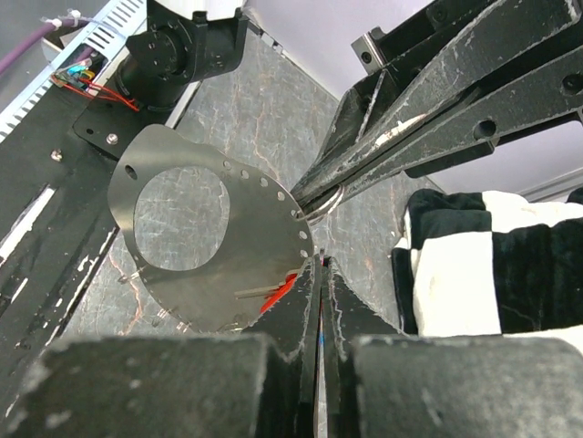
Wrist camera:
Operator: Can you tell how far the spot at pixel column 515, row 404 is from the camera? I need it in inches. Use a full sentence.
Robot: Relative to the camera, the spot at pixel column 515, row 404 sits at a depth of 1.1 in.
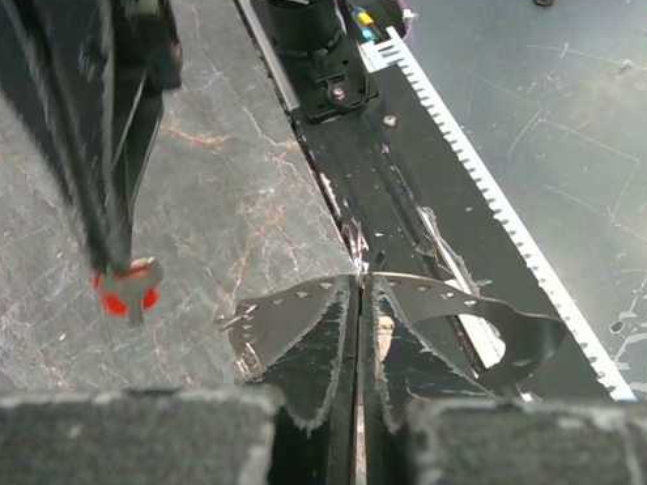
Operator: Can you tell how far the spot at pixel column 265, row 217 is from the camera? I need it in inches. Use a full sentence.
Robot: Relative to the camera, the spot at pixel column 265, row 217 sits at a depth of 18.3 in.
